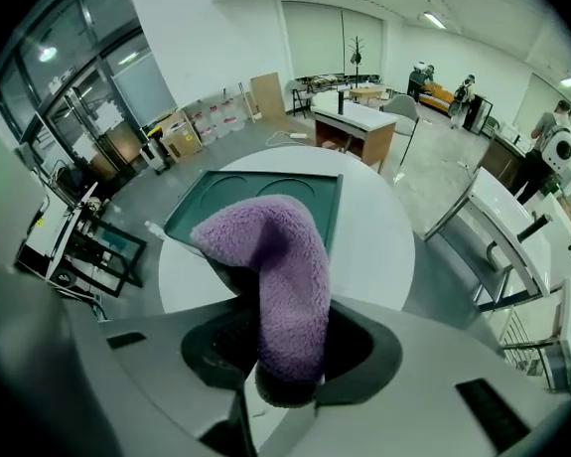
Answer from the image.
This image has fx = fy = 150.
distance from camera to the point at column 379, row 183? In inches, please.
10.1 in

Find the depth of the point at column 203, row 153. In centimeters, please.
202.1 cm

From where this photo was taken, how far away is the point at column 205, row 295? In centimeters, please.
21.0 cm

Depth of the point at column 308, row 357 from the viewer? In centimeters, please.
6.6 cm

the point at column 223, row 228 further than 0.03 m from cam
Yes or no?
yes

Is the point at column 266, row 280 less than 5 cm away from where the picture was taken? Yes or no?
no

